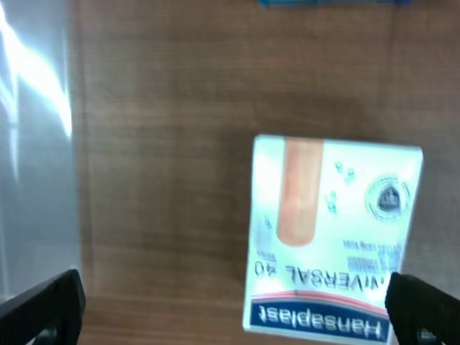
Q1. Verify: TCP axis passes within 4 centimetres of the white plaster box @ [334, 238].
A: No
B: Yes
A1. A

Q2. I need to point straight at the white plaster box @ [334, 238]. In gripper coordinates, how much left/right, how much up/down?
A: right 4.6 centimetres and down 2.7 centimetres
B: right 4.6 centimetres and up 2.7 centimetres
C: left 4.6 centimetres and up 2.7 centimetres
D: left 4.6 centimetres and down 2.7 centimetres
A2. A

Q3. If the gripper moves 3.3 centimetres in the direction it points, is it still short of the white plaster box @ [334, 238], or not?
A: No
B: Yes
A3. B

